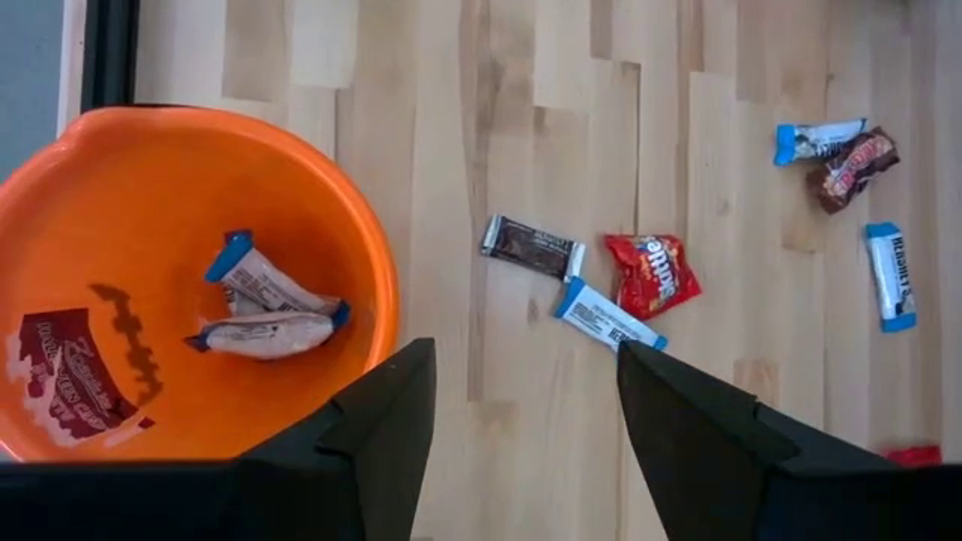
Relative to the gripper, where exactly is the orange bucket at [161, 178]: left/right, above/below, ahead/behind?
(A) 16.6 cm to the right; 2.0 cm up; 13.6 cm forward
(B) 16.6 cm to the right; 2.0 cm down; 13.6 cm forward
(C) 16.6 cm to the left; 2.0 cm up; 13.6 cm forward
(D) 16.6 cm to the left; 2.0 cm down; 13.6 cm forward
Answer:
(C)
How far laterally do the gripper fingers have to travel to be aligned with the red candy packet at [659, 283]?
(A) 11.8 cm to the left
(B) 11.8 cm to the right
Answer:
(B)
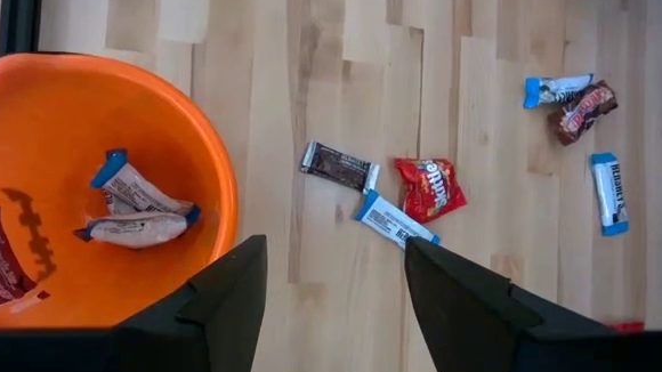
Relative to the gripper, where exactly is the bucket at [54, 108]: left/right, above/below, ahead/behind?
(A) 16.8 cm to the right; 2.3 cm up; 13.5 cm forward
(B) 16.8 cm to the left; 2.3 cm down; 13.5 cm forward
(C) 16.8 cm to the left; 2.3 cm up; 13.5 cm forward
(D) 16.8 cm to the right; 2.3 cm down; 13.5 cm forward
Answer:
(C)
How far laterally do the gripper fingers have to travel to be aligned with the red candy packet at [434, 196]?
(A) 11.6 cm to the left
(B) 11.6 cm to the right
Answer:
(B)
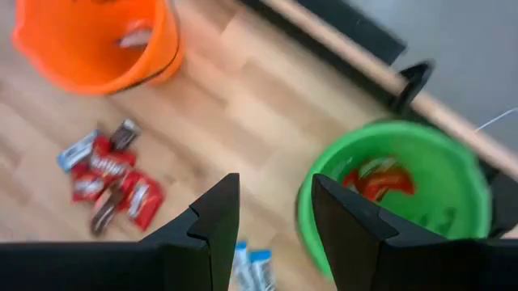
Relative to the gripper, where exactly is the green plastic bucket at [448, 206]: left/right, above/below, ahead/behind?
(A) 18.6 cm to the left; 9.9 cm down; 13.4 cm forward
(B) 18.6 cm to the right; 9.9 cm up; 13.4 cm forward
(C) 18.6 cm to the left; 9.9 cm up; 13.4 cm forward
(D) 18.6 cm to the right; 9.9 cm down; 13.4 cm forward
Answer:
(D)
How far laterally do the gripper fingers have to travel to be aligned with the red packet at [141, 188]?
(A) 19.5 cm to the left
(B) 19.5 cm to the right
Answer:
(A)
